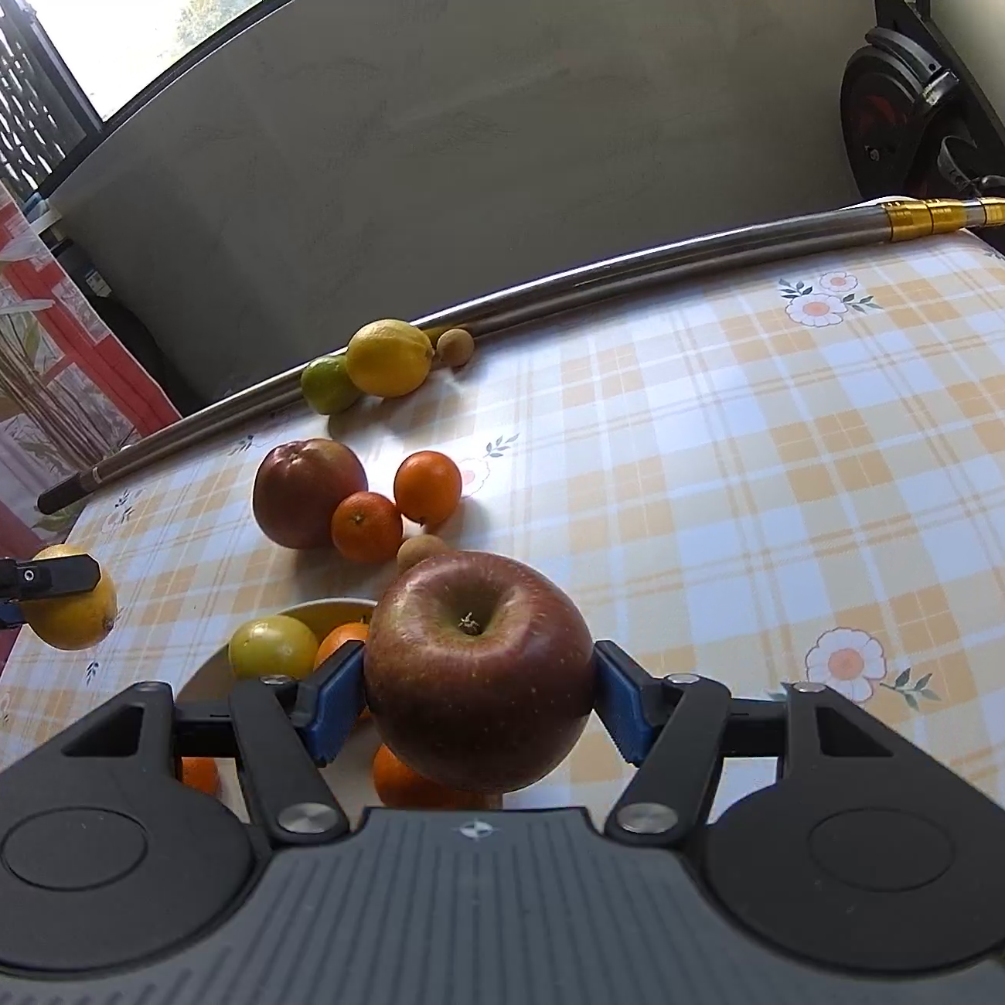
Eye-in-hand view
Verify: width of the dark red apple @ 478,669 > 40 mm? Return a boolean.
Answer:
True
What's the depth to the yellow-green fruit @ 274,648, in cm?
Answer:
23.5 cm.
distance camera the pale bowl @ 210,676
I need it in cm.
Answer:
26.9 cm.
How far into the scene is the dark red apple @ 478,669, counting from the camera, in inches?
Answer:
4.4 in.
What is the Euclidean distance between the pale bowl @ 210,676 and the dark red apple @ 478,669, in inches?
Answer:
8.5 in.
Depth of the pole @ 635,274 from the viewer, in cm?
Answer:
37.1 cm.
